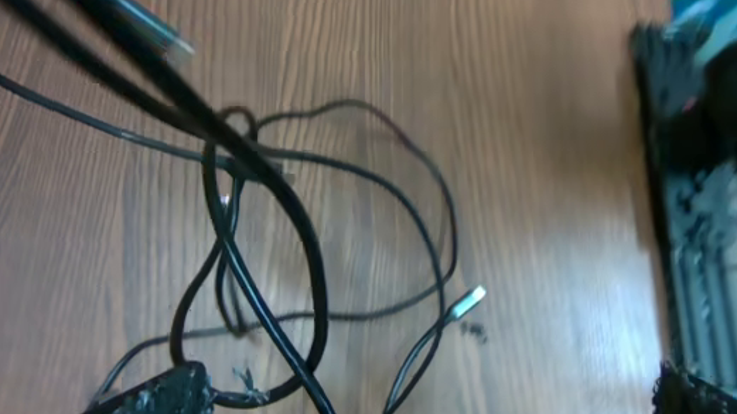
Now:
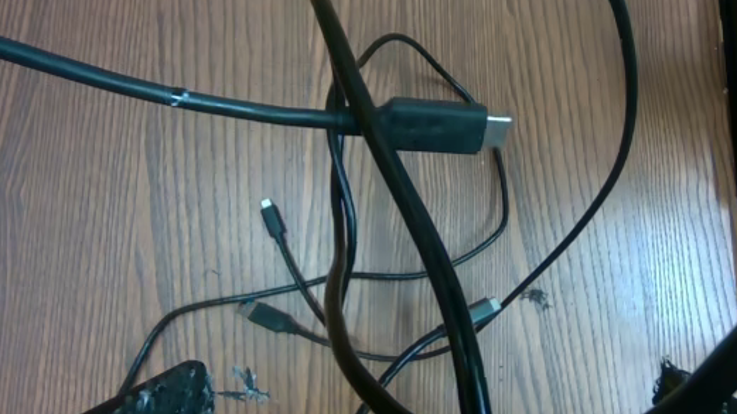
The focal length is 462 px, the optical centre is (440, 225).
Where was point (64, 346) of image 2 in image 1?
[27, 378]
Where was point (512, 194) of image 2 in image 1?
[459, 239]
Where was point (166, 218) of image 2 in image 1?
[136, 257]
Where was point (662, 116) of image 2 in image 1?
[588, 171]
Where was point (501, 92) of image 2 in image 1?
[446, 149]
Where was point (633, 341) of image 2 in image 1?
[565, 372]
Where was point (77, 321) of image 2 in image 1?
[42, 354]
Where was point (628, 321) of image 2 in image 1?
[561, 354]
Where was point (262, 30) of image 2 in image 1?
[235, 93]
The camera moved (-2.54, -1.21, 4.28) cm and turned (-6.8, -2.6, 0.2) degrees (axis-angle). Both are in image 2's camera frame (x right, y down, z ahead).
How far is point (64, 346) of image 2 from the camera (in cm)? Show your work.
Same point in image 1: (27, 378)
Lens distortion: small
Without the rotation = (27, 378) rotated by (6.8, 2.6, -0.2) degrees = (75, 316)
Shift in y = 316 - 346 = -30 px
Pixels from centre = 316 - 225 = 91 px
Depth = (focal length * move down - pixels from centre * move ahead) / shift = (462 * (-1.21) - 91 * 4.28) / (-30) = (-559.02 - 389.48) / (-30) = -948.5 / (-30) = 31.6 cm
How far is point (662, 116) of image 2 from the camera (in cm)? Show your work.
Same point in image 1: (588, 171)
Lens distortion: small
Without the rotation = (588, 171) rotated by (6.8, 2.6, -0.2) degrees = (615, 112)
Shift in x = 615 - 662 = -47 px
Pixels from centre = 615 - 440 = 175 px
Depth = (focal length * move right - pixels from centre * move ahead) / shift = (462 * (-2.54) - 175 * 4.28) / (-47) = (-1173.48 - 749) / (-47) = -1922.48 / (-47) = 40.9 cm
